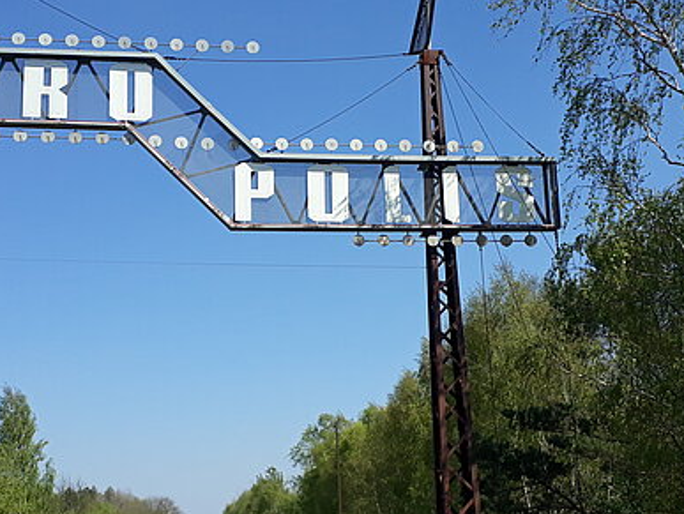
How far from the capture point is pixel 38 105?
1800cm

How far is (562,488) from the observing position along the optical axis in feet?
131

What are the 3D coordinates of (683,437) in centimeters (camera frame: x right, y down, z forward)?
(765, 406, 2367)

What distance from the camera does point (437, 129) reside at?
20950mm

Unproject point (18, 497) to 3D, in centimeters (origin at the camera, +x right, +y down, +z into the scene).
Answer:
(-1649, 1226, 5235)

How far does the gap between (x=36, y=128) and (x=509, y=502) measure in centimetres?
2303

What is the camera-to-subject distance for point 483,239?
20592 mm

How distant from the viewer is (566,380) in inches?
1553

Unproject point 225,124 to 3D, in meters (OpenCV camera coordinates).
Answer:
(-2.08, -2.35, 18.59)

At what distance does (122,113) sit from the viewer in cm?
1817

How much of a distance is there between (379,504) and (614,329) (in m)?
48.6

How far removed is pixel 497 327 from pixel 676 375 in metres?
24.7

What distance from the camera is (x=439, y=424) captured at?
786 inches

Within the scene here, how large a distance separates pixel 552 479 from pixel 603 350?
5.85 meters

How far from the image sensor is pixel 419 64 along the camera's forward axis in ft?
69.9

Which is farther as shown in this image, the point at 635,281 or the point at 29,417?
the point at 29,417

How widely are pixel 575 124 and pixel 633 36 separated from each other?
6.46ft

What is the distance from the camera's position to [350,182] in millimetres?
19767

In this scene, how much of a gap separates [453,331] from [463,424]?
1.80 m
